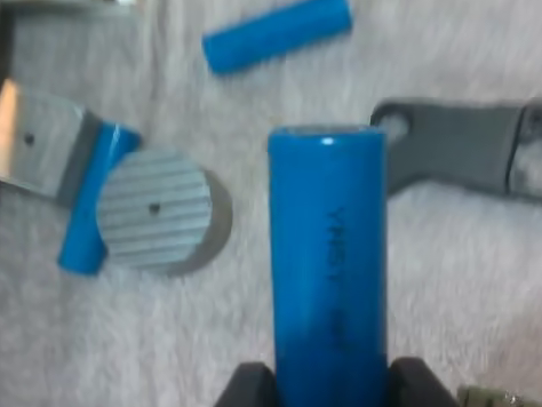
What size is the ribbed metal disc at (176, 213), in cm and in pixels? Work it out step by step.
Real size ≈ 5.4 cm
Opposite edges: (100, 197), (230, 225)
Apparent size = √((230 − 100)² + (225 − 197)²) = 133 px
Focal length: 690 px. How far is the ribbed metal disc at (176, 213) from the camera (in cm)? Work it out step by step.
Depth = focal length × real size ÷ apparent size = 690 × 5.4 ÷ 133 = 28.0 cm
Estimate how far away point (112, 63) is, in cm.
32.4
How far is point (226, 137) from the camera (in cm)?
30.9
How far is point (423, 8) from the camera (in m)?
0.300
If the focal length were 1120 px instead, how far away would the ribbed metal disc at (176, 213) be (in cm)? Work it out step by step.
Depth = focal length × real size ÷ apparent size = 1120 × 5.4 ÷ 133 = 45.5 cm
